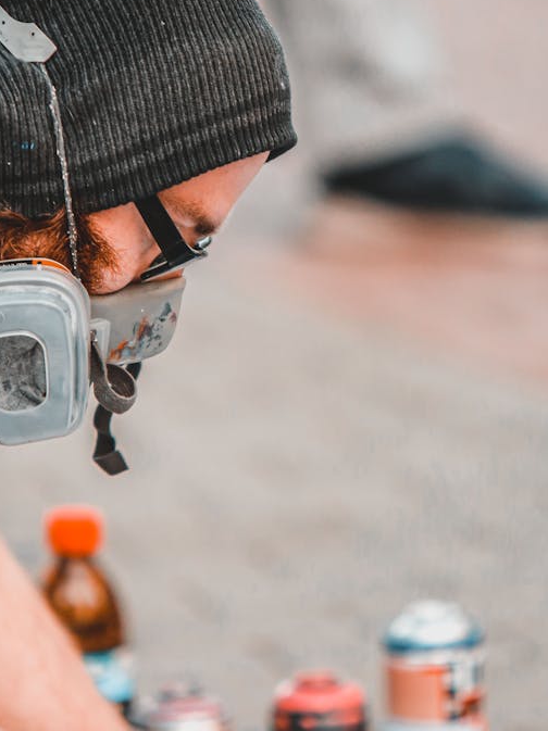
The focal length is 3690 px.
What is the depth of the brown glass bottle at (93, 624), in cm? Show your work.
Opposite edges: (78, 506), (125, 717)
Real size ≈ 36.9 cm
Size in pixels = √((125 - 78)² + (717 - 506)²) = 216 px
Distance from the camera = focal length · real size / size in pixels = 3690 · 36.9 / 216 = 630.4 cm
